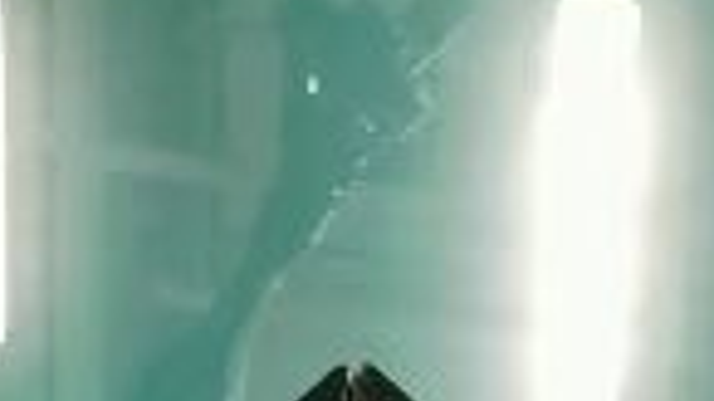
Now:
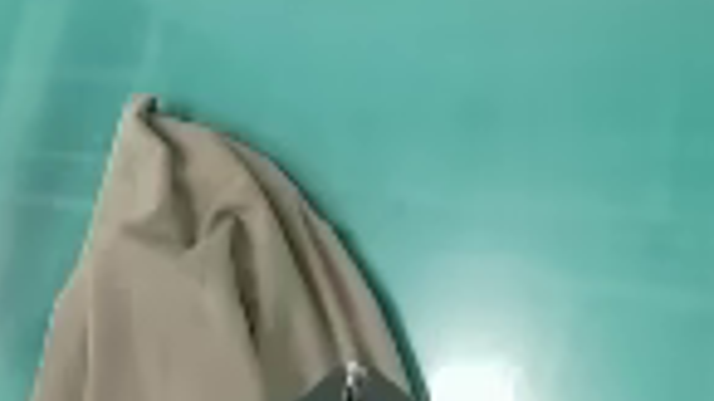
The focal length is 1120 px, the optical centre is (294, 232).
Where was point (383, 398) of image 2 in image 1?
on the gripper
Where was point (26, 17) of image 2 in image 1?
out of view
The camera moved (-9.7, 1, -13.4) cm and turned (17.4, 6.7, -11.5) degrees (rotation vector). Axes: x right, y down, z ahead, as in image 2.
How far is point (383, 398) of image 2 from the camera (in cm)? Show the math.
In image 1: it moves with the camera, so can't triangulate
Depth by eye ≈ 15.6 cm
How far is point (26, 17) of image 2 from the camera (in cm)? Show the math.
In image 1: out of view, so can't triangulate
Depth by eye ≈ 74.7 cm
